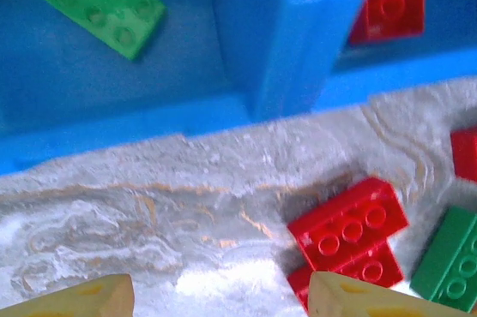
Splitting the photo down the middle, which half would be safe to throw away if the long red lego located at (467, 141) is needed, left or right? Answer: left
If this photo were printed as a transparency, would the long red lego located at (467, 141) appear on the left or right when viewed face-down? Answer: left
